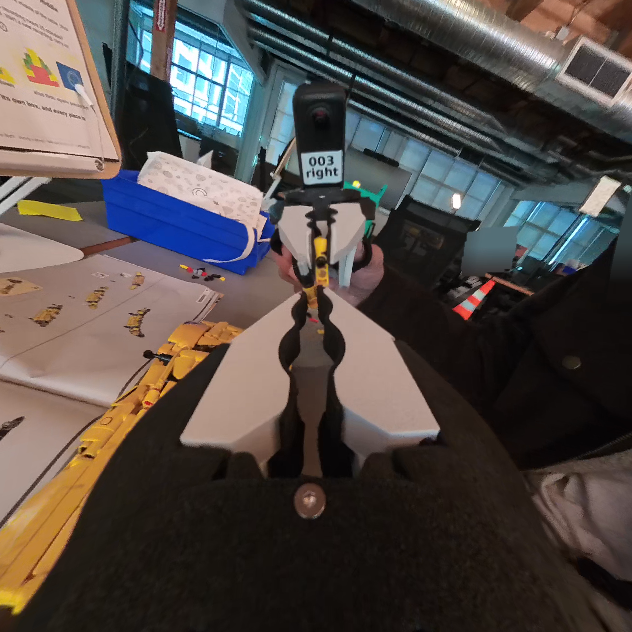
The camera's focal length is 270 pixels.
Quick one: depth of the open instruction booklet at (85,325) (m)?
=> Roughly 0.271 m.
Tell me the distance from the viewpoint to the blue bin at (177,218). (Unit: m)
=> It's about 0.483 m away.
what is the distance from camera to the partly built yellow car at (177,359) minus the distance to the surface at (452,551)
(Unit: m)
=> 0.156 m behind.
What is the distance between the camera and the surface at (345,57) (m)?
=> The depth is 4.310 m.
